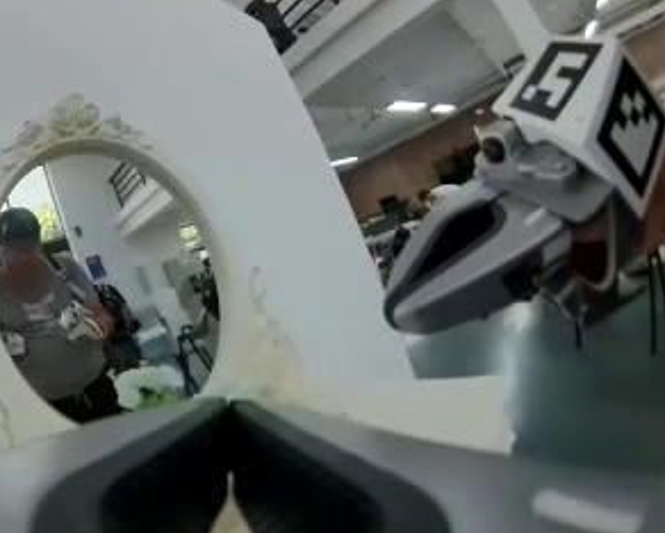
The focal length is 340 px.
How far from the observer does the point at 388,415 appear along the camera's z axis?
75.8 centimetres

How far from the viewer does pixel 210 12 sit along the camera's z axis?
99.9cm

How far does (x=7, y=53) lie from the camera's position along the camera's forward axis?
0.403 m

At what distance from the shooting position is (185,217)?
0.721 m

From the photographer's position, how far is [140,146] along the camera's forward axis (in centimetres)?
60.7

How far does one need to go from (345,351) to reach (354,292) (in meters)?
0.216

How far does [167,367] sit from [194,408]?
775 millimetres

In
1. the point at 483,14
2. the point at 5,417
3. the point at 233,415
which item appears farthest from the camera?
the point at 483,14

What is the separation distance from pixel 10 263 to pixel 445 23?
4136mm

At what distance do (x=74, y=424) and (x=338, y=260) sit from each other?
89.3cm

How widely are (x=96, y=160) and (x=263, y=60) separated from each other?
2.848ft

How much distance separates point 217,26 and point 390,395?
128.0 cm

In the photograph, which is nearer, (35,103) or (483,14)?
(35,103)

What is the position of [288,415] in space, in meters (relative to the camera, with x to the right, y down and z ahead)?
(-0.012, 0.046, 0.104)

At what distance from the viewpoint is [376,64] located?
3.711m

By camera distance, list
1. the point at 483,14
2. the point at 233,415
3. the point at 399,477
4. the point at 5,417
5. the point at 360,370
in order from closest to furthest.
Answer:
1. the point at 399,477
2. the point at 233,415
3. the point at 5,417
4. the point at 360,370
5. the point at 483,14

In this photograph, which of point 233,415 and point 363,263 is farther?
point 363,263

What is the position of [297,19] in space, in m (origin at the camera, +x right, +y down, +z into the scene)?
(-0.251, -2.966, 3.572)

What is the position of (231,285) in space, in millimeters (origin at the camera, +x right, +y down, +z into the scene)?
(-222, 46, 747)

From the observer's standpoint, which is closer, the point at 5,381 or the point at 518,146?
the point at 518,146

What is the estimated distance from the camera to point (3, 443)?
13.13 inches

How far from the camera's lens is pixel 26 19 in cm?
43.9

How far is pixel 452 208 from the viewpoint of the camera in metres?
0.240
